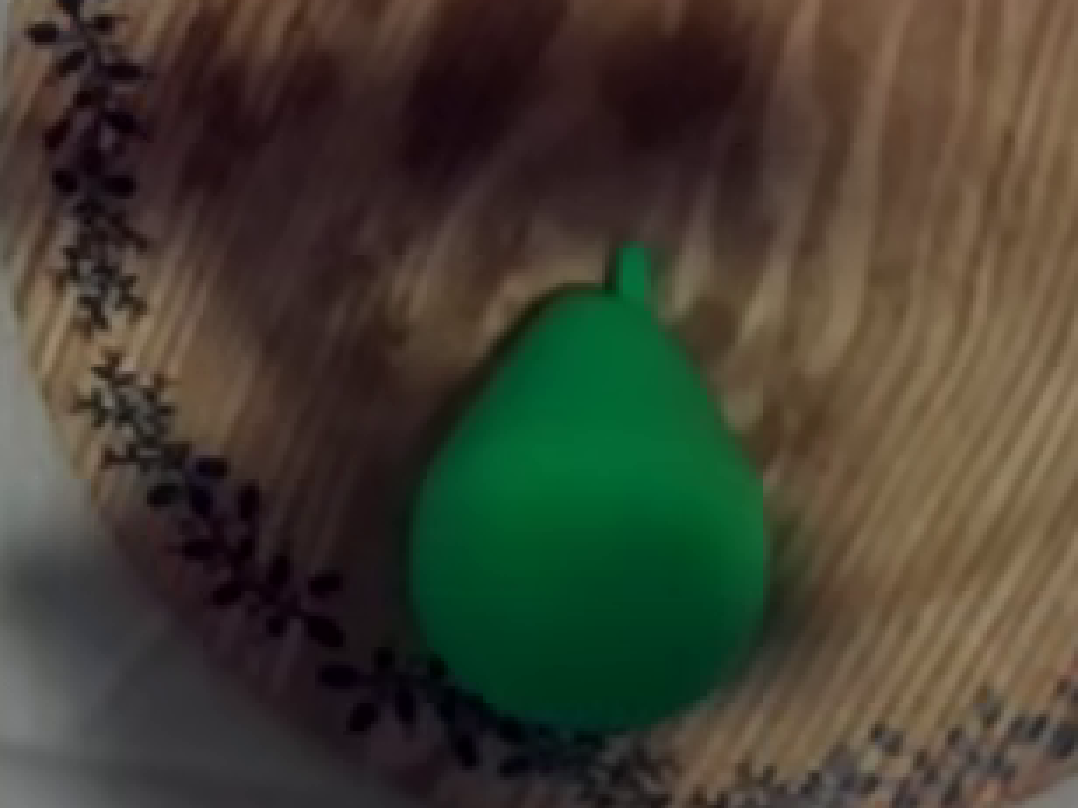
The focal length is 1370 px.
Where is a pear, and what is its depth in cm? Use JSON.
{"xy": [593, 529], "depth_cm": 22.2}
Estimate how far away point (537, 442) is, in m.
0.222
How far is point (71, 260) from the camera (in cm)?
25.6
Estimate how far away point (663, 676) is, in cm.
23.2
